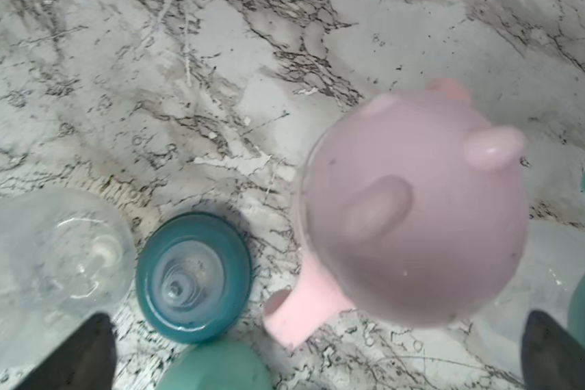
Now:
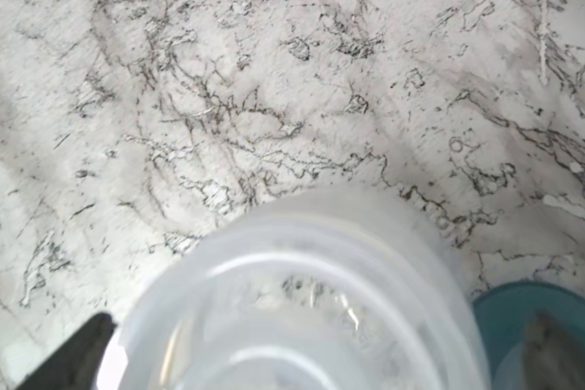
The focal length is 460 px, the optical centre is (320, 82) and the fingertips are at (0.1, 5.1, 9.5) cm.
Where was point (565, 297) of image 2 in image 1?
[205, 217]
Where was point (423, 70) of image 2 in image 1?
[109, 94]
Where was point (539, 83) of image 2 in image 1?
[186, 86]
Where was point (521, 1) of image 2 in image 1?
[171, 32]
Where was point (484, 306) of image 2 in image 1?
[155, 235]
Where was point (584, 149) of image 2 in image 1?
[216, 122]
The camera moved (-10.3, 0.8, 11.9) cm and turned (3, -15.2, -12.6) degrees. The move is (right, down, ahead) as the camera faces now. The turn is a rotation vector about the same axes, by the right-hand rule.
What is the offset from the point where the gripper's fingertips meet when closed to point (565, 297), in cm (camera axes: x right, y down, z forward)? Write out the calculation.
Match in image 1: (205, 217)
Lens distortion: small
Corrected for the turn = (205, 217) rotated by (-3, 15.2, 12.6) degrees = (299, 223)
Disparity in x = 299 − 565 = -266 px
Pixels from centre = 299 − 320 = -21 px
Depth = (focal length × move right − pixels from centre × move ahead) / disparity = (460 × (-10.3) − (-21) × 11.9) / (-266) = (-4738 − (-249.9)) / (-266) = -4488.1 / (-266) = 16.9 cm
Right of the camera ≈ 9.0 cm
Down from the camera ≈ 7.4 cm
From the fingertips = (right, down, depth) − fingertips = (9.0, 7.4, 16.9) − (0.1, 5.1, 9.5) = (8.9, 2.3, 7.4) cm
Would closing now pinch that exact spot? no
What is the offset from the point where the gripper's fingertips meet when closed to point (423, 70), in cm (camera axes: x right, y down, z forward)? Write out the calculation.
Match in image 1: (109, 94)
Lens distortion: small
Corrected for the turn = (109, 94) rotated by (-3, 15.2, 12.6) degrees = (242, 86)
Disparity in x = 242 − 423 = -181 px
Pixels from centre = 242 − 320 = -78 px
Depth = (focal length × move right − pixels from centre × move ahead) / disparity = (460 × (-10.3) − (-78) × 11.9) / (-181) = (-4738 − (-928.2)) / (-181) = -3809.8 / (-181) = 21.0 cm
Right of the camera = (x − centre x) × depth / focal length = (423 − 320) × 21.0 / 460 = 4.7 cm
Down from the camera = (y − centre y) × depth / focal length = (70 − 82) × 21.0 / 460 = -0.5 cm
From the fingertips = (right, down, depth) − fingertips = (4.7, -0.5, 21.0) − (0.1, 5.1, 9.5) = (4.6, -5.6, 11.5) cm
Would closing now pinch that exact spot? no
